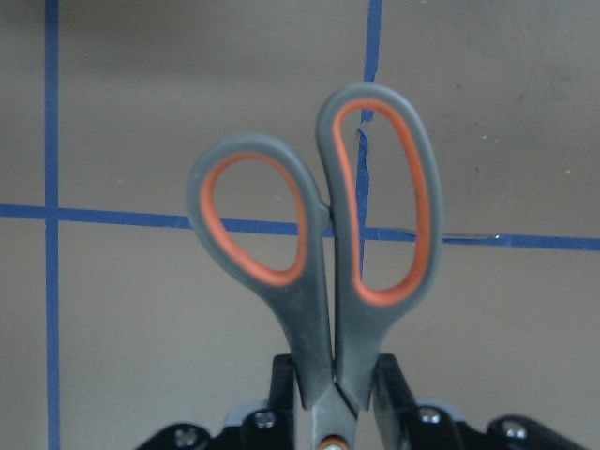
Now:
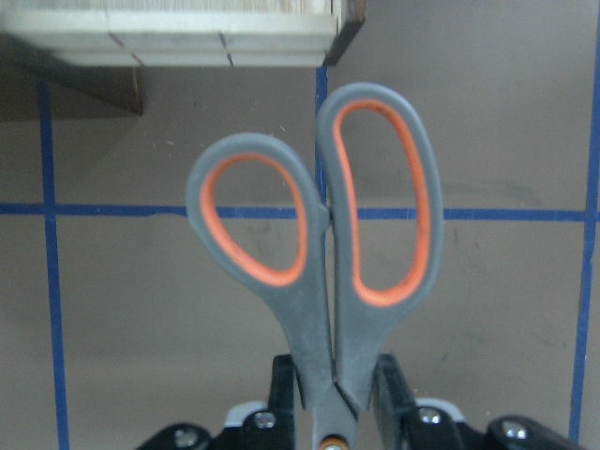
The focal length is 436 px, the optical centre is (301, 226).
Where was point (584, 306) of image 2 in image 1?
out of view
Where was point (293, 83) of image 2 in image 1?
out of view
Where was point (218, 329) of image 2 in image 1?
[249, 50]
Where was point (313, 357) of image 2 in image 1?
moved
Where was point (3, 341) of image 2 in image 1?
out of view
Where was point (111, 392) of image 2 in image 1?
[113, 127]
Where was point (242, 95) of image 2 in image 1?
out of view
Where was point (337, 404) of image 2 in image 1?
moved
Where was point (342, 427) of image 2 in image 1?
moved
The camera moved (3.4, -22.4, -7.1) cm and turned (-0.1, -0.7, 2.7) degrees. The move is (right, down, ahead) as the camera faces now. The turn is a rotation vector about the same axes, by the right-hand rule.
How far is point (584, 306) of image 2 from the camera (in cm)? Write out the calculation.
In image 1: out of view, so can't triangulate
Depth by eye ≈ 39.1 cm
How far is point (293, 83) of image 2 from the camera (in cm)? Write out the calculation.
In image 1: out of view, so can't triangulate
Depth by eye ≈ 37.3 cm
